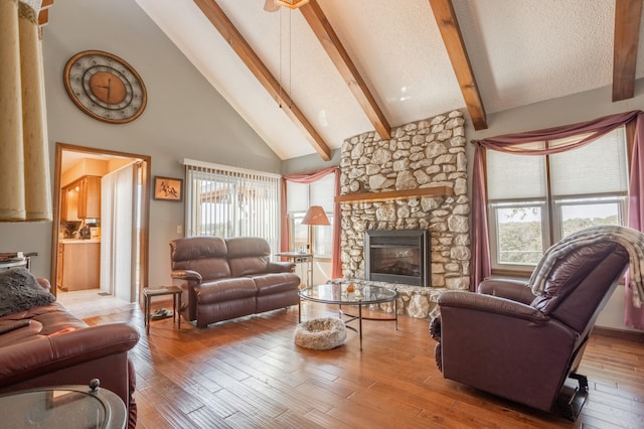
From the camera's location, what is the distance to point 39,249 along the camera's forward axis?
3.93m

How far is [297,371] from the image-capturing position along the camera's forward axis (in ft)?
8.56

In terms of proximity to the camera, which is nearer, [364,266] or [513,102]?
[513,102]

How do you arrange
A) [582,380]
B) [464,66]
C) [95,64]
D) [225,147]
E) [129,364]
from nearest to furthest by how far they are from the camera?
1. [129,364]
2. [582,380]
3. [464,66]
4. [95,64]
5. [225,147]

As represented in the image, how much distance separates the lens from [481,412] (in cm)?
202

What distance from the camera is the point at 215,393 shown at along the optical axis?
2277 millimetres

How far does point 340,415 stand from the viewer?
2.00 m

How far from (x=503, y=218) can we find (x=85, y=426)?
174 inches

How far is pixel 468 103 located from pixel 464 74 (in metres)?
0.44

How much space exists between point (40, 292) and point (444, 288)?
4292 mm

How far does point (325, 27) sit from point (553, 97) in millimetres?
2755

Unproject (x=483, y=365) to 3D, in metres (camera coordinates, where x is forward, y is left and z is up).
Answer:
(2.12, -1.06, -0.99)

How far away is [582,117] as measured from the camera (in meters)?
3.58

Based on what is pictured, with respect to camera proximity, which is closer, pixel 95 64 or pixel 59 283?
pixel 95 64

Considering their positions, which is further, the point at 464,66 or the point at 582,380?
the point at 464,66

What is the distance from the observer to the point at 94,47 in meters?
4.39

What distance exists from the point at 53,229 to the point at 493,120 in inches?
225

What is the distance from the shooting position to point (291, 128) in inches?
232

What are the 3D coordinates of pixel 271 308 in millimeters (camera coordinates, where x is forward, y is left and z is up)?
(4188, 658, -1218)

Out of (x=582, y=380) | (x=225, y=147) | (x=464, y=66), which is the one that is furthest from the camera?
(x=225, y=147)

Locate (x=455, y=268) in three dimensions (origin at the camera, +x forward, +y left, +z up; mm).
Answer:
(4230, -1744, -704)

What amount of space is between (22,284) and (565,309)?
4.00m

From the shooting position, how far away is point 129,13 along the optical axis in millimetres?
4715
